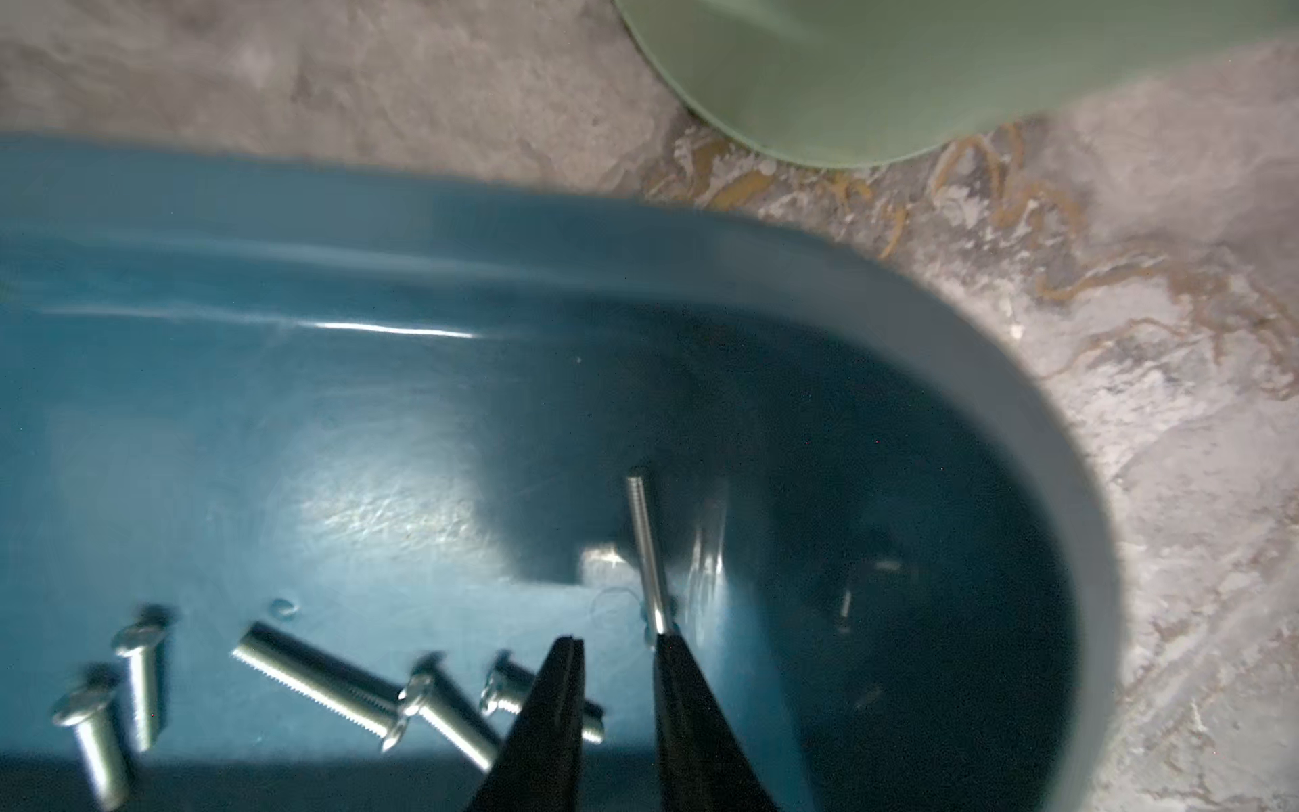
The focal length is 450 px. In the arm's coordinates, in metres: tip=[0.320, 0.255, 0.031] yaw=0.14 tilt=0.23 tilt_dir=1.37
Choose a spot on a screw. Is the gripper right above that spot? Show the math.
Screw: pixel (88, 700)
Going straight down, the gripper lands at: (621, 599)
Gap right in the image ≈ -0.126 m
Gap up in the image ≈ -0.018 m
Image right, in the arm's axes = (cos(yaw), sin(yaw)) = (cos(0.14), sin(0.14)) = (0.990, 0.140)
Image up, in the arm's axes = (-sin(yaw), cos(yaw)) = (-0.140, 0.990)
Move = gap right × image right + gap up × image up = -0.126 × (0.990, 0.140) + (-0.018) × (-0.140, 0.990) = (-0.122, -0.035) m
Target = tip + move = (0.320, 0.255) + (-0.122, -0.035) = (0.198, 0.220) m
Length of the move = √((-0.122)² + (-0.035)²) = 0.127 m
Lined up (within 0.02 m)? 0.127 ≥ 0.02, so no
